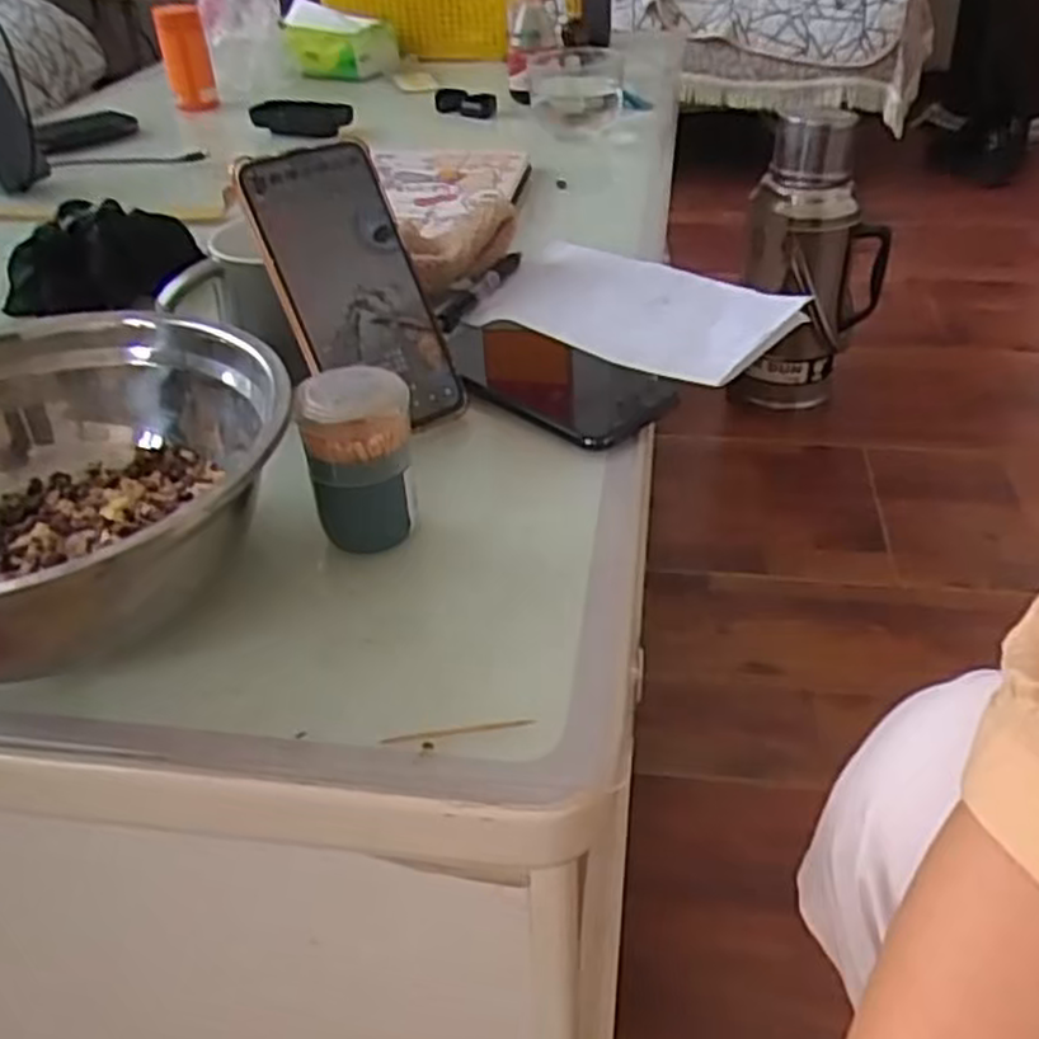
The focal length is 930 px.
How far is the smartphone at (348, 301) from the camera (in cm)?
49.4
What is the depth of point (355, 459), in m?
0.40
